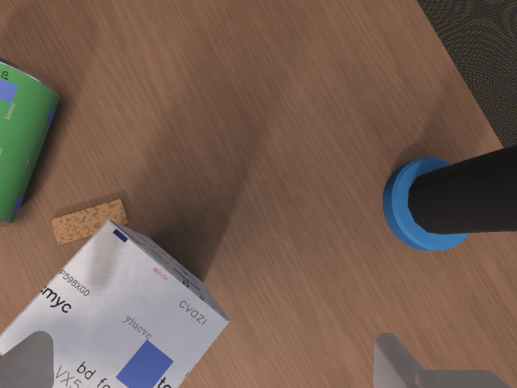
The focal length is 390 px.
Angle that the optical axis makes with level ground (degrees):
76
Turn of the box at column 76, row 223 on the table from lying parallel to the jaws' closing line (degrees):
20
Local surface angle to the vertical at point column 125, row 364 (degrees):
90
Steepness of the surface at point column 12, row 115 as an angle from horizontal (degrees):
44
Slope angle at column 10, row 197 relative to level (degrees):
77
